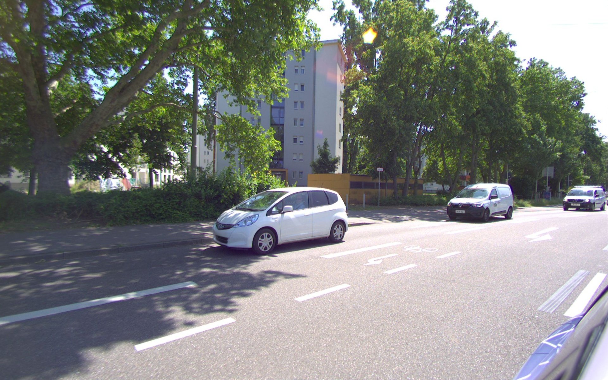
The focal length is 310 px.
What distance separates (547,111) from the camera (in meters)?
36.2

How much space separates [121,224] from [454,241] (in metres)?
10.3

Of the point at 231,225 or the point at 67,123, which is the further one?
the point at 67,123

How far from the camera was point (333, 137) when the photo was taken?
159 feet

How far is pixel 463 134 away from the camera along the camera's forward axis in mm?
26756

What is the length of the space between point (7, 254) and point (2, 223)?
433 cm

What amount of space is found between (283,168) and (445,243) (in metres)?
38.8

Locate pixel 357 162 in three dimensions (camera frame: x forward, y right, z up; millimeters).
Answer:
(68539, 12427, 4969)

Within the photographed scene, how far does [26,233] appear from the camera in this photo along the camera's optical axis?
8418 mm

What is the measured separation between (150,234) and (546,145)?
34729 mm

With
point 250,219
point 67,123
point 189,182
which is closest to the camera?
point 250,219

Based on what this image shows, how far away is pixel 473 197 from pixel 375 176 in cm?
908

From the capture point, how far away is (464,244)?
834 cm

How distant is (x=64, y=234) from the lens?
27.9ft

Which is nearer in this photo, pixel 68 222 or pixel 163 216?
pixel 68 222

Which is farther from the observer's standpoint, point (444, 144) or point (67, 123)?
point (444, 144)

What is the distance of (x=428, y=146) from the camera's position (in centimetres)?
3291

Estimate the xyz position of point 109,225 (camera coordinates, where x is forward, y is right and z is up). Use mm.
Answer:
(9879, -5997, -1200)

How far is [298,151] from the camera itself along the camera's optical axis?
49209 millimetres

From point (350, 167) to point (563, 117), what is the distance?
36.3m

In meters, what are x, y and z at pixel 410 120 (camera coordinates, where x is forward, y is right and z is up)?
(22.28, 7.83, 4.50)

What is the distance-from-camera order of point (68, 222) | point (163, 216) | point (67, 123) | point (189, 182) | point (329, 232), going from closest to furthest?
1. point (329, 232)
2. point (68, 222)
3. point (163, 216)
4. point (189, 182)
5. point (67, 123)

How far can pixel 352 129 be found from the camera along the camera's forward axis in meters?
22.0
